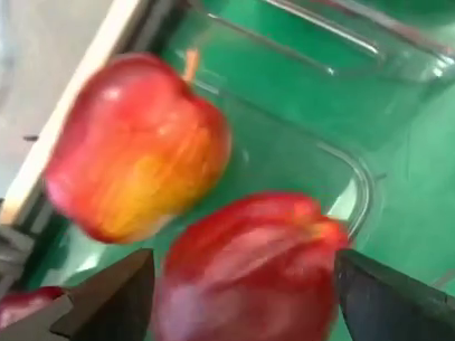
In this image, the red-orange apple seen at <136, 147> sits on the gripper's left.
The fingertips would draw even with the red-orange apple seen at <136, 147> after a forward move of 40 mm.
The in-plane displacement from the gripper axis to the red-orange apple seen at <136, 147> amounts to 40 mm left and 29 mm up.
